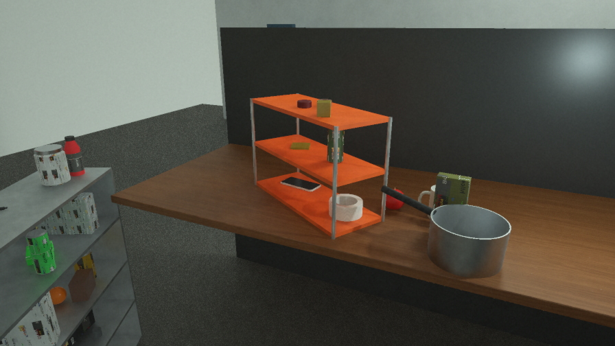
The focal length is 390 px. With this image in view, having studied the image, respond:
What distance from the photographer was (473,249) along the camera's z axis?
3.180ft

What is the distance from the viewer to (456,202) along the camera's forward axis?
46.27 inches

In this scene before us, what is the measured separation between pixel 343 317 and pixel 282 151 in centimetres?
95.8

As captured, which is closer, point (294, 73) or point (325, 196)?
point (325, 196)

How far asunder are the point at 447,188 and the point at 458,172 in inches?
21.25

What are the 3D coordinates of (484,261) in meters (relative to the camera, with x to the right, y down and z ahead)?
(0.441, 0.222, 0.980)

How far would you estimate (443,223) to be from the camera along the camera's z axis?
3.775 ft

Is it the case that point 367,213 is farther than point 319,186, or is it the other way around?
point 319,186

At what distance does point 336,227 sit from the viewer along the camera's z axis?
4.005 feet

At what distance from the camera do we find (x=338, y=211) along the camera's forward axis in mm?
1256

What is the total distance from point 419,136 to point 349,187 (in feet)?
1.327

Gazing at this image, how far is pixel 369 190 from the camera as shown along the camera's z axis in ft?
5.010

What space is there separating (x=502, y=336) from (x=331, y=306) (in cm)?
79.1

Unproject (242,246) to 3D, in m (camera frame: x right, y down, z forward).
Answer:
(-0.387, 0.440, 2.342)

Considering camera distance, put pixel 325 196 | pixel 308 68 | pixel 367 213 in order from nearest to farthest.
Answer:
pixel 367 213
pixel 325 196
pixel 308 68

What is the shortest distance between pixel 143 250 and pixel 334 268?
122.7 centimetres

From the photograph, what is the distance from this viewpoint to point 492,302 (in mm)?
1789

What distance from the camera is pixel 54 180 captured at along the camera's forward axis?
1.314 meters

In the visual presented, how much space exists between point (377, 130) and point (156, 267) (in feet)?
4.948

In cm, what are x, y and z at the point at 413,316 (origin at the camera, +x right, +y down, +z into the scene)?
(51.4, 69.8, 190.4)

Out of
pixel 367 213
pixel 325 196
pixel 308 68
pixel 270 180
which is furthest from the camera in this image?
pixel 308 68

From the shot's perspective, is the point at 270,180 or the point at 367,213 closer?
the point at 367,213

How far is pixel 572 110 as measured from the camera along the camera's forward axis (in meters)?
1.423
